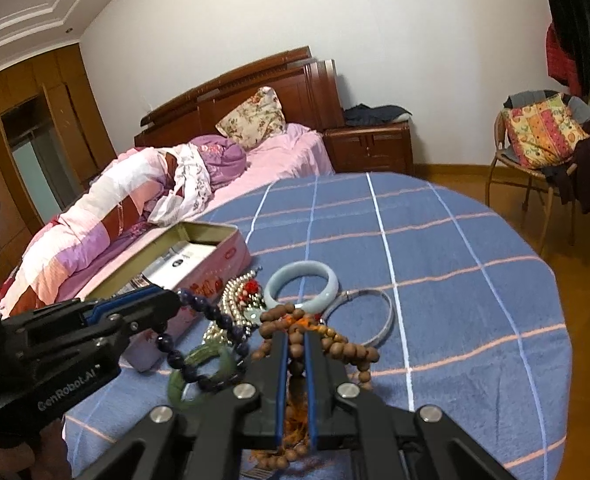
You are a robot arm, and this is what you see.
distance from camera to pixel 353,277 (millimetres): 263
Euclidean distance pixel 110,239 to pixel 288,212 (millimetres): 828
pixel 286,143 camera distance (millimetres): 1517
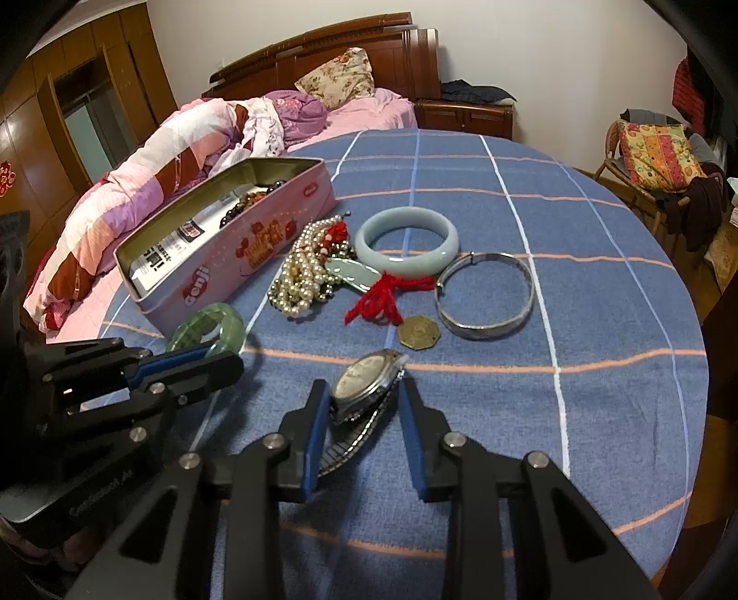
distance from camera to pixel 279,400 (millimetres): 141
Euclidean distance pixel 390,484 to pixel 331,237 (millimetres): 160
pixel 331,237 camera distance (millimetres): 195
